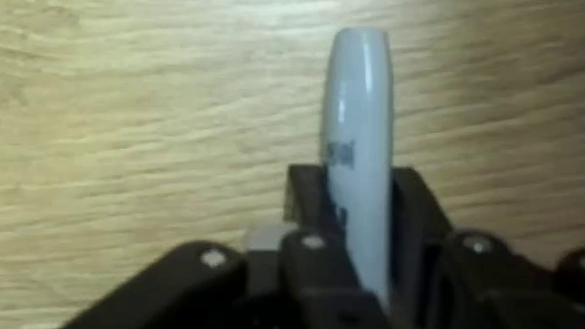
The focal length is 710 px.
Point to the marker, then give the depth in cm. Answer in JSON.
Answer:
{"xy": [360, 108], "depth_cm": 16.1}

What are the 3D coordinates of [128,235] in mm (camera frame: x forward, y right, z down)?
(184, -44, 19)

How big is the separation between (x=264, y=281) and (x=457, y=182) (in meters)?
0.074

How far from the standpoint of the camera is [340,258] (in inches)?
5.08

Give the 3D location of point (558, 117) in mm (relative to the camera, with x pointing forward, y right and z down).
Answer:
(182, 64, -12)

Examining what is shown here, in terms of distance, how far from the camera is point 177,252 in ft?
0.402

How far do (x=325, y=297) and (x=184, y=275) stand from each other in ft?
0.082

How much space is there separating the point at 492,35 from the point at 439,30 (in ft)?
0.042

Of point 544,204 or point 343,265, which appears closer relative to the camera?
point 343,265

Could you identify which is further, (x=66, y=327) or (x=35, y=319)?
(x=35, y=319)

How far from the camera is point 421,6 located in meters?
0.179

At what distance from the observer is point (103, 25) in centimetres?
17.9

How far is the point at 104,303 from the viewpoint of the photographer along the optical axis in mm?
110

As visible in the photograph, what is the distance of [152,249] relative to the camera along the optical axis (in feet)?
0.605

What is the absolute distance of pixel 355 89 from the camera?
162mm

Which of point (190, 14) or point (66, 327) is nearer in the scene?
point (66, 327)

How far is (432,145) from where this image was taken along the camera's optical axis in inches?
7.17

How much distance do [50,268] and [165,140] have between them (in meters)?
0.047
